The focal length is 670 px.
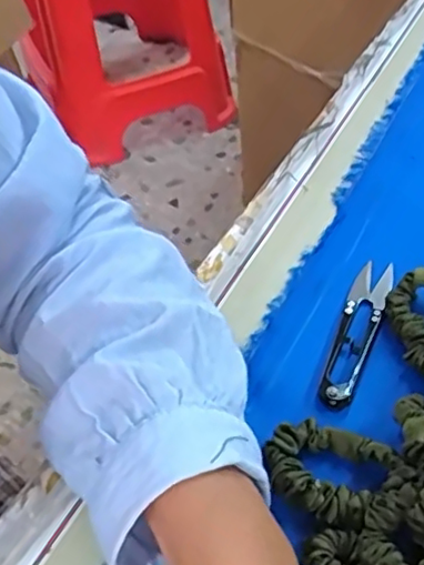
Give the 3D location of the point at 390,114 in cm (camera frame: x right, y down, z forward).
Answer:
(13.0, -12.0, 49.4)

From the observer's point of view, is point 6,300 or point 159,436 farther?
point 6,300

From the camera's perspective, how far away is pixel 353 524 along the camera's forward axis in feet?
0.94

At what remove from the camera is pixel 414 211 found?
43.3 centimetres

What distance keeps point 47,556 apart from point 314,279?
0.20 meters

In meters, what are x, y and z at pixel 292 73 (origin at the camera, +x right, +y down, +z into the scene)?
(0.125, -0.307, 1.052)

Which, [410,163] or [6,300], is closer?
[6,300]

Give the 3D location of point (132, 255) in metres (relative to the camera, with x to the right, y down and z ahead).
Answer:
(-0.036, -0.011, 0.332)

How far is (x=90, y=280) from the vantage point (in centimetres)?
31.8

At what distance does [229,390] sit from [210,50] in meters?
1.32

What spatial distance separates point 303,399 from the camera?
344 mm

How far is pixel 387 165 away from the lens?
46.8cm

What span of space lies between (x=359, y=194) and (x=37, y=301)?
0.719 ft

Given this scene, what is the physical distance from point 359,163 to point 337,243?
0.243ft

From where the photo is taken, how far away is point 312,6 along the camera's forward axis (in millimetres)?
964

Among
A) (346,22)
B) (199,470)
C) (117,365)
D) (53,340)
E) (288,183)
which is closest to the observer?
(199,470)

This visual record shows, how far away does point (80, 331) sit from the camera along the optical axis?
306mm

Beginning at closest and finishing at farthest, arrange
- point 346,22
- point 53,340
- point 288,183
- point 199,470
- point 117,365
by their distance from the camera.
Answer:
point 199,470 → point 117,365 → point 53,340 → point 288,183 → point 346,22

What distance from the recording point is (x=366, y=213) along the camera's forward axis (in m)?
0.43

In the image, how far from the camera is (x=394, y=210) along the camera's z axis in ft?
1.43

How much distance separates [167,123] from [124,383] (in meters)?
1.41

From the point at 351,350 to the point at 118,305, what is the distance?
133mm

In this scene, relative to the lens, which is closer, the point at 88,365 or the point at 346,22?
the point at 88,365
